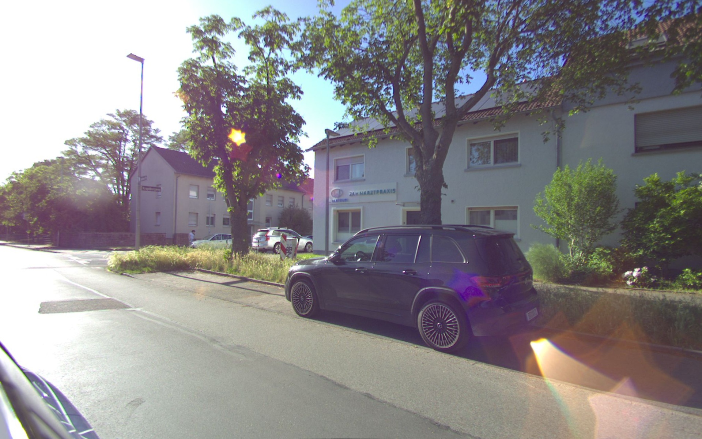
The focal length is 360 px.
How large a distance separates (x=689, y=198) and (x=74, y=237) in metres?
39.9

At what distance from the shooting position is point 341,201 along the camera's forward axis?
20051 millimetres

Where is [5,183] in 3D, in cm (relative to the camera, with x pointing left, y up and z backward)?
(4816, 476, -5162)

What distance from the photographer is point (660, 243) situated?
32.3 feet

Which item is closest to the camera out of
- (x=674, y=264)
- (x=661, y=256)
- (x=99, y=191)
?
(x=661, y=256)

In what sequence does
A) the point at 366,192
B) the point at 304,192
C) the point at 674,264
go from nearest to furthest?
the point at 674,264 → the point at 366,192 → the point at 304,192

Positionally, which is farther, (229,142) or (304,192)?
(304,192)

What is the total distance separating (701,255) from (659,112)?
4.65 meters

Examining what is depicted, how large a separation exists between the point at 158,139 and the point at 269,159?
4316cm

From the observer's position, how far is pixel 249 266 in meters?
12.3

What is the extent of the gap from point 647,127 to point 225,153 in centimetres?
1447

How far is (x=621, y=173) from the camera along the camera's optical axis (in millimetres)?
12569

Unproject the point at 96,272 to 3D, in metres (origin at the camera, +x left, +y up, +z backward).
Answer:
(9.18, -1.95, -13.46)

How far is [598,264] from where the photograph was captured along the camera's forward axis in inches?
428

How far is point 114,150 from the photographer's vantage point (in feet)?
157

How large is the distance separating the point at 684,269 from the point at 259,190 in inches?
573

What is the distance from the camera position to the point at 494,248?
15.7 feet

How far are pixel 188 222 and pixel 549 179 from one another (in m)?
33.3

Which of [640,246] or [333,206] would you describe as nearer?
[640,246]

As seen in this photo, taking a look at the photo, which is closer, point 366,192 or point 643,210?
point 643,210

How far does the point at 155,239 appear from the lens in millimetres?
33501

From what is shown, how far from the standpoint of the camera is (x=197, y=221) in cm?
3769

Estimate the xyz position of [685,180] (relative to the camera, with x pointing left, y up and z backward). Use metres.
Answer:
(-9.53, 1.04, -10.21)
